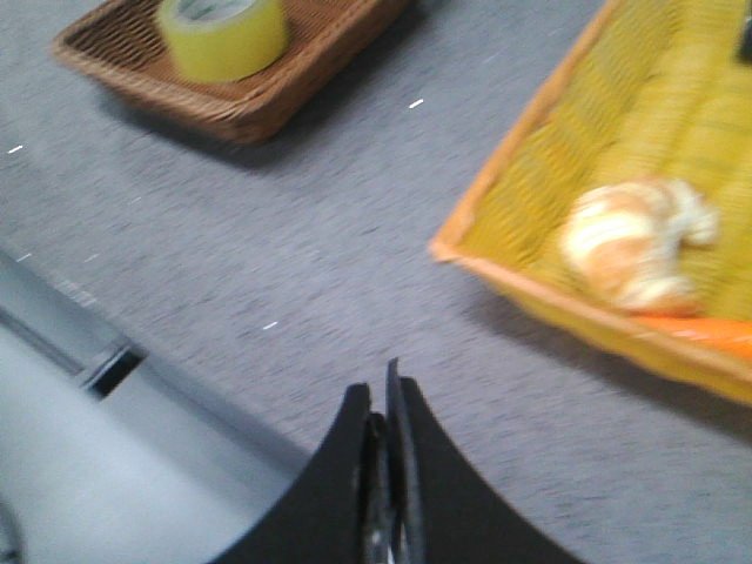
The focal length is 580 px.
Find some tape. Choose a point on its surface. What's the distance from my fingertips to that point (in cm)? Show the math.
Where the fingertips would meet: at (387, 427), depth ≈ 11.7 cm
Tape: at (220, 40), depth ≈ 50.4 cm
Forward = object depth - fingertip depth = 50.4 - 11.7 = 38.7 cm
Right of the fingertips ≈ -13.4 cm
Down from the fingertips ≈ -22.9 cm
Distance = √(forward² + right² + down²) = √(38.7² + (-13.4)² + (-22.9)²) = 46.9 cm
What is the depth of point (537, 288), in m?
0.283
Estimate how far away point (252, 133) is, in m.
0.464
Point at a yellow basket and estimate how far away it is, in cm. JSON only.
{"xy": [649, 96], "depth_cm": 45.7}
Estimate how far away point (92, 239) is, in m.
0.452
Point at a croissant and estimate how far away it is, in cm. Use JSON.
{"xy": [625, 229], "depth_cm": 31.6}
